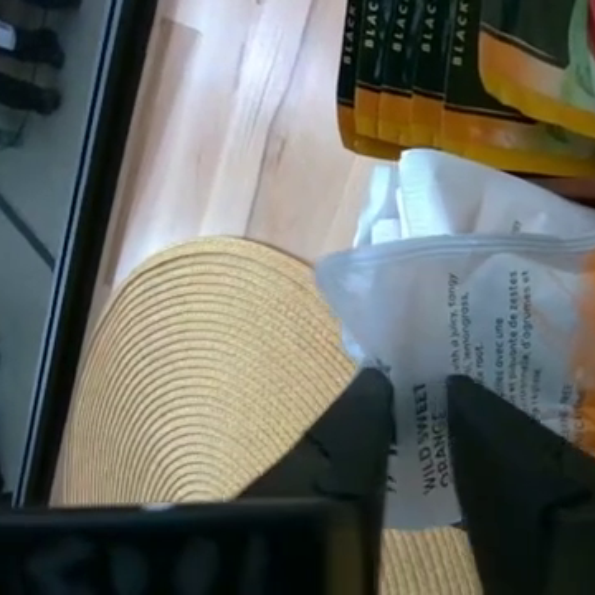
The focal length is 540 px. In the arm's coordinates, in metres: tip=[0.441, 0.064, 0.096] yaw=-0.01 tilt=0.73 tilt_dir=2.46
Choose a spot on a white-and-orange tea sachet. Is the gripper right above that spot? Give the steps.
White-and-orange tea sachet: pixel (551, 314)
Where the gripper would land: (422, 395)
Error right in the image ~ 0.023 m
Error up in the image ~ 0.016 m
Image right, in the arm's axes = (cos(yaw), sin(yaw)) = (cos(-0.01), sin(-0.01)) = (1.000, -0.010)
Image up, in the arm's axes = (-sin(yaw), cos(yaw)) = (0.010, 1.000)
Move = error right * image right + error up * image up = 0.023 * (1.000, -0.010) + 0.016 * (0.010, 1.000) = (0.023, 0.016) m
Target = tip + move = (0.441, 0.064) + (0.023, 0.016) = (0.464, 0.080) m
Distance to move = sqrt(0.023**2 + 0.016**2) = 0.028 m
Lined up (within 0.02 m)? 0.028 >= 0.02, so no
